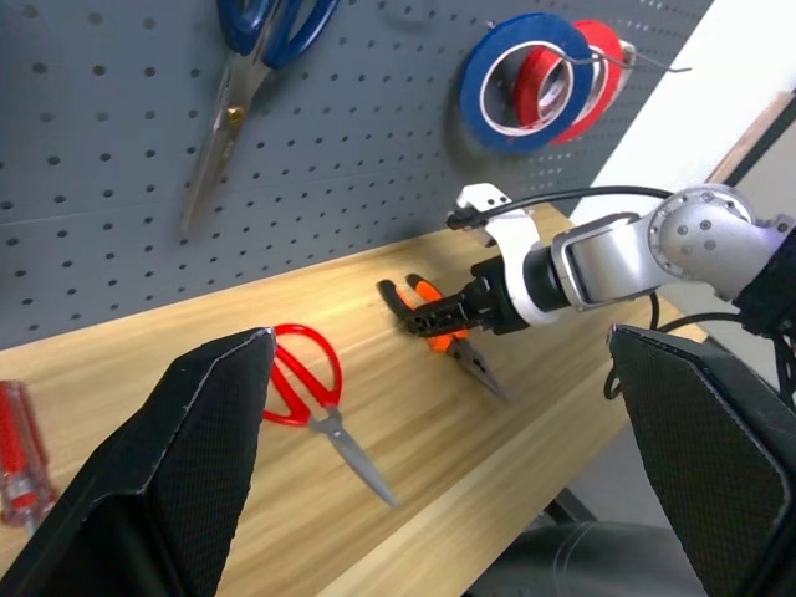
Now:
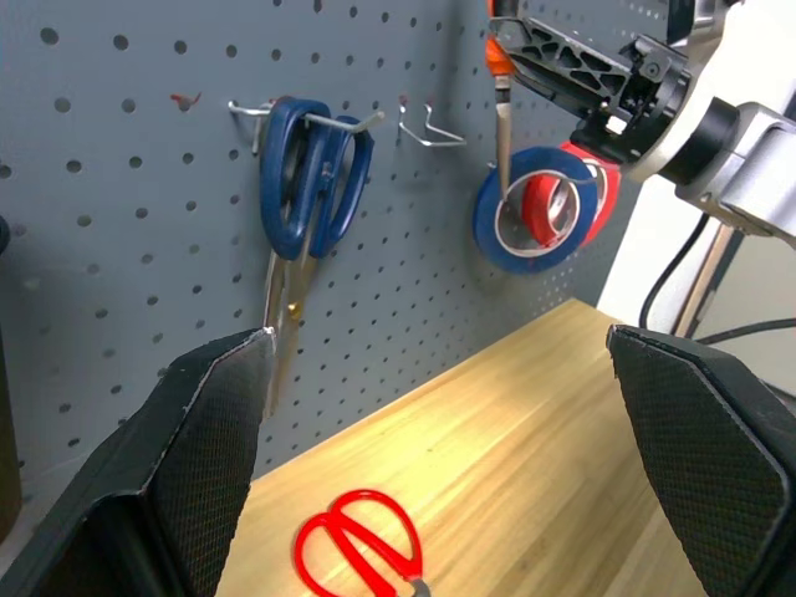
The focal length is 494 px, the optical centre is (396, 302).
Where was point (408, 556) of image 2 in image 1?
[329, 388]
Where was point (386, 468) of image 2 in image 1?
[324, 311]
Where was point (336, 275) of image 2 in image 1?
[301, 101]
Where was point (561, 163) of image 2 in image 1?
[563, 37]
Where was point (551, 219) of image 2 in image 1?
[541, 103]
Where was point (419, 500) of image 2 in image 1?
[350, 344]
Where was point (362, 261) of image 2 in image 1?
[333, 95]
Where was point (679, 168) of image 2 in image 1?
moved
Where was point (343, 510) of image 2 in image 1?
[276, 339]
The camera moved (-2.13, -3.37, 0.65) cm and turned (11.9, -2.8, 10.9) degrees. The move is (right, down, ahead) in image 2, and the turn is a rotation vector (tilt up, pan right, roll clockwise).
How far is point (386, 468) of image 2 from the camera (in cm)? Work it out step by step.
Match in image 1: (324, 311)
Lens distortion: small
With the camera's turn undone = (324, 311) rotated by (-11.9, 2.8, -10.9) degrees = (360, 426)
Parallax in y = 426 − 468 = -42 px
Pixels from centre = 426 − 302 = 124 px
Depth = (focal length × move down − pixels from centre × move ahead) / parallax = (494 × (-3.37) − 124 × 0.65) / (-42) = (-1664.78 − 80.6) / (-42) = -1745.38 / (-42) = 41.6 cm
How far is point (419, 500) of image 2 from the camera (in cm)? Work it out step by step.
Match in image 1: (350, 344)
Lens distortion: small
With the camera's turn undone = (350, 344) rotated by (-11.9, 2.8, -10.9) degrees = (392, 456)
Parallax in y = 456 − 500 = -44 px
Pixels from centre = 456 − 302 = 154 px
Depth = (focal length × move down − pixels from centre × move ahead) / parallax = (494 × (-3.37) − 154 × 0.65) / (-44) = (-1664.78 − 100.1) / (-44) = -1764.88 / (-44) = 40.1 cm
